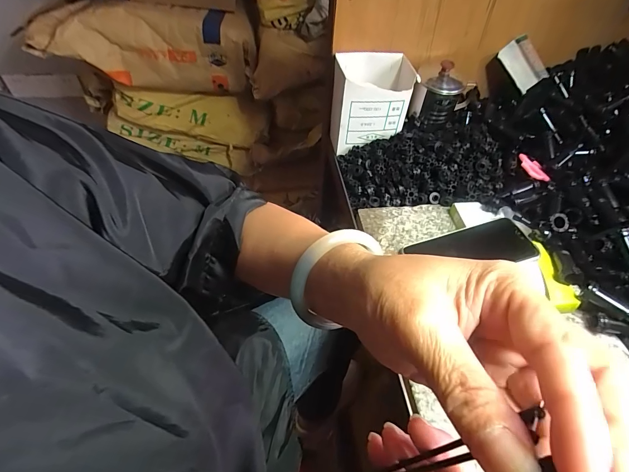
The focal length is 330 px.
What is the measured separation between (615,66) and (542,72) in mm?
136

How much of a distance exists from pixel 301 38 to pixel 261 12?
128 mm

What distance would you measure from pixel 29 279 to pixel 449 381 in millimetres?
201

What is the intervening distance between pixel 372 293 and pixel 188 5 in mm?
1077

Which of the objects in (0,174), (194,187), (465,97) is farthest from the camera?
(465,97)

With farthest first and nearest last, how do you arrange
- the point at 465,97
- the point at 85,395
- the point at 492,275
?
the point at 465,97, the point at 85,395, the point at 492,275

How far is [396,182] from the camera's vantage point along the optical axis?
0.516 m

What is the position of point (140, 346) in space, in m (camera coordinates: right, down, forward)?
(-0.108, 0.069, 0.216)

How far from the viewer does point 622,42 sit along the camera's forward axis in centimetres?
57.0

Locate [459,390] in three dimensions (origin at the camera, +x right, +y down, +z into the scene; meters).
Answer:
(0.048, 0.051, 0.108)

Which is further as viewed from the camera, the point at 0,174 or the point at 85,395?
the point at 85,395

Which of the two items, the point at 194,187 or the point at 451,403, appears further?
the point at 194,187

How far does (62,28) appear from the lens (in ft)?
2.685

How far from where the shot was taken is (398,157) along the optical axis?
530mm

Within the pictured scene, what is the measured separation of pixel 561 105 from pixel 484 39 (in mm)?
172

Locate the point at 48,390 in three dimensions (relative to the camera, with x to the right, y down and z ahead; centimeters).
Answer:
(-12.7, 7.5, 17.0)

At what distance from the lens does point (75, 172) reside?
198 mm

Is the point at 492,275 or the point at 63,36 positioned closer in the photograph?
the point at 492,275

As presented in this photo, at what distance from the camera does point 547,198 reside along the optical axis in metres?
0.461

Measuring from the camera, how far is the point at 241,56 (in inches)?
34.75

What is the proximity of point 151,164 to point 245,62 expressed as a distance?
2.443 feet

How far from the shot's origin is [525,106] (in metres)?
0.554

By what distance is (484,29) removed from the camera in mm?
526
